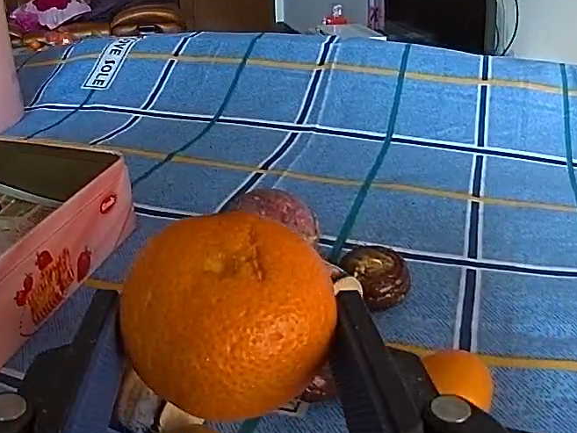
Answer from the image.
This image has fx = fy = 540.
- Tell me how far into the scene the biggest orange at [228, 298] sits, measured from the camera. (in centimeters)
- approximately 9.7 centimeters
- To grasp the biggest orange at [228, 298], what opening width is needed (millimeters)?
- approximately 42 millimeters
